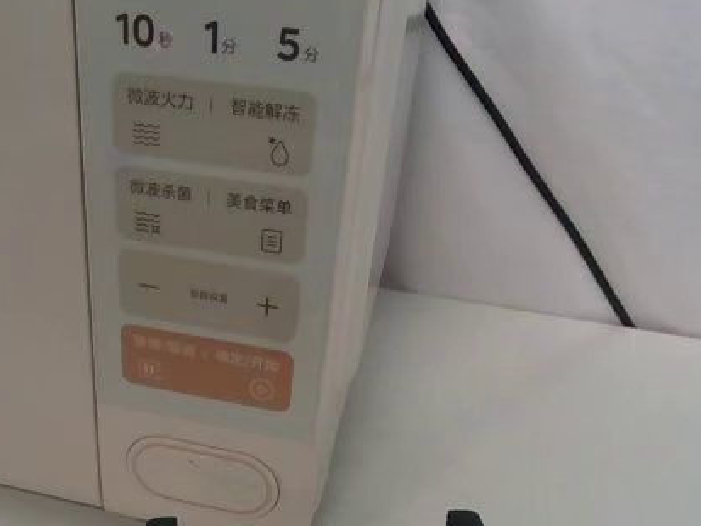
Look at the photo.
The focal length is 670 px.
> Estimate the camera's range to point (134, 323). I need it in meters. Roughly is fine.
Roughly 0.21 m.
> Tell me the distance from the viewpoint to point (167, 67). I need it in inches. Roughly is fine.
Looks like 7 in.
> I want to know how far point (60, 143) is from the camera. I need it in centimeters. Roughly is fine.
I'd estimate 19 cm.
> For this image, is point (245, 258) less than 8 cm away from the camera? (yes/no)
No.
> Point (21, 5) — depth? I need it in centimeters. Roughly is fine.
18 cm from the camera.
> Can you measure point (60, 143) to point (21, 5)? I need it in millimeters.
They're about 37 mm apart.
